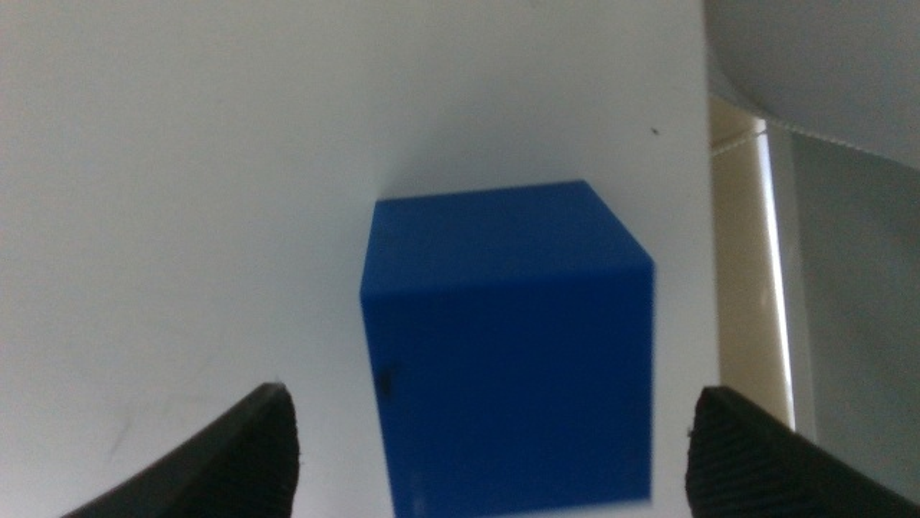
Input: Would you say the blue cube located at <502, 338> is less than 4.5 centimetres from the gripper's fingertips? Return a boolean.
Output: true
